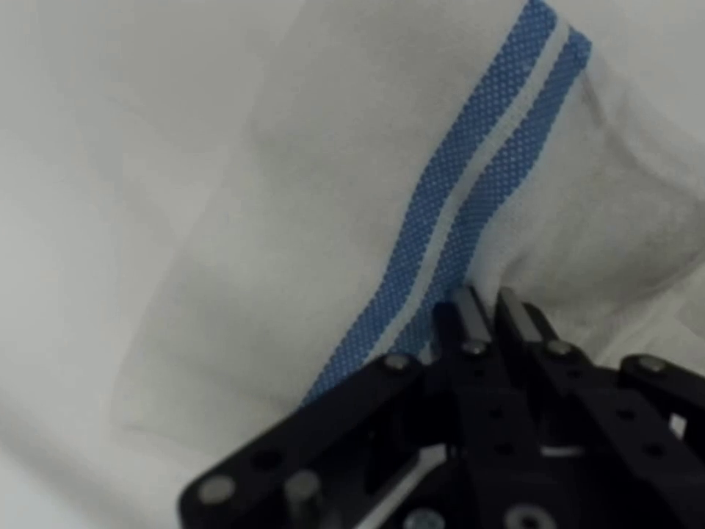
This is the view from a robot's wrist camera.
distance camera to the spot at <287, 31>	0.168 m.
d(the white towel near <307, 198>, the spot at <120, 491>)	0.123 m.
depth to the spot at <145, 315>	0.182 m.
range the spot at <161, 391> to the spot at <106, 70>	0.105 m.
more remote of the spot at <120, 491> and the spot at <317, 30>	The spot at <120, 491>.
